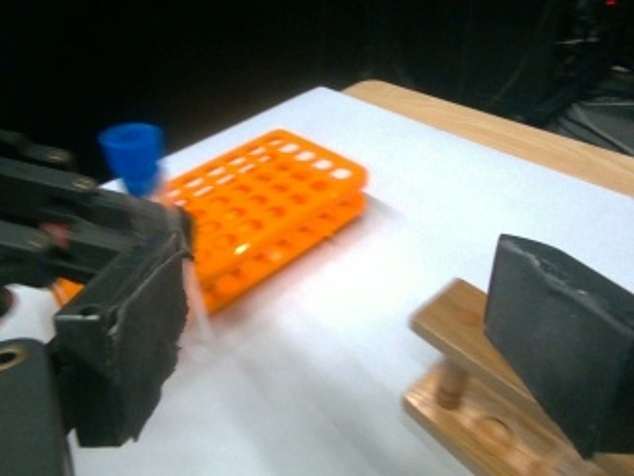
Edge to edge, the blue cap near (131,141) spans 1.6 centimeters.
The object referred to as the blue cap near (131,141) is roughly 2.3 centimeters long.
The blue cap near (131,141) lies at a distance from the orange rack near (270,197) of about 20.3 centimeters.
